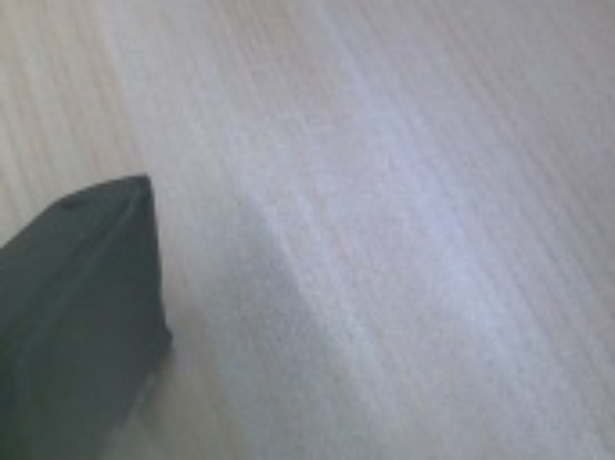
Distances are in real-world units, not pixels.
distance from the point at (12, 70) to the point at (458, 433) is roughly 8.8 cm
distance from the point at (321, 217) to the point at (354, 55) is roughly 2.9 cm
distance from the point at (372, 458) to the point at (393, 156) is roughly 4.3 cm
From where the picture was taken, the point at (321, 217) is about 11.2 cm away.
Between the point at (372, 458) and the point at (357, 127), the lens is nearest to the point at (372, 458).
